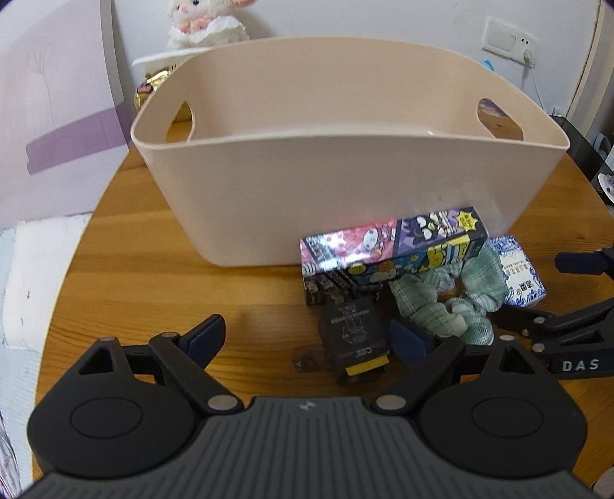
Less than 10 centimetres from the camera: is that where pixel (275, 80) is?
no

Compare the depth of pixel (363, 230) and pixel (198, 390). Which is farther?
pixel (363, 230)

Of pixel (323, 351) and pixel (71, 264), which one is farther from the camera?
pixel (71, 264)

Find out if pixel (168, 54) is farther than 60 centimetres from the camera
no

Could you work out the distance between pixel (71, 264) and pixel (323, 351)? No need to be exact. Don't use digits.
twenty-six centimetres

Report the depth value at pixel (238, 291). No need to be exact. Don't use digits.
twenty centimetres

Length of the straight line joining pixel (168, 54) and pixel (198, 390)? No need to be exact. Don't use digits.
forty-one centimetres

